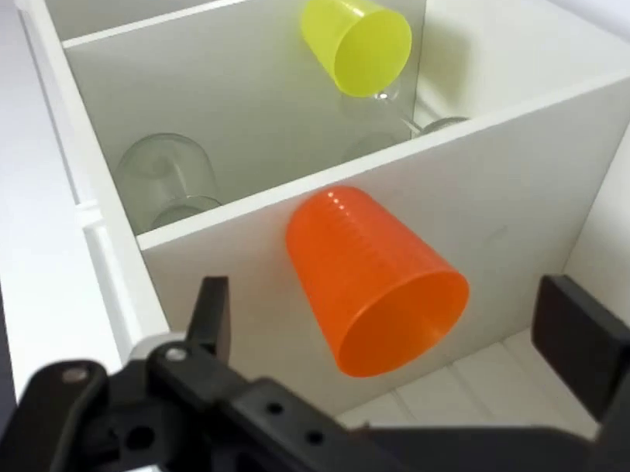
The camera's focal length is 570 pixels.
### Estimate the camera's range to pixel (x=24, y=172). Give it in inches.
about 32.6 in

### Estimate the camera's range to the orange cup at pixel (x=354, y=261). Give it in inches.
about 11.1 in

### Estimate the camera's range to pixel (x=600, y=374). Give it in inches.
about 5.3 in

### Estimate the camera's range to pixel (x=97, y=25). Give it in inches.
about 26.7 in

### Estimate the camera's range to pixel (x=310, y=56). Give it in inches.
about 21.7 in

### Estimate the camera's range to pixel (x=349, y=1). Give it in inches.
about 18.8 in

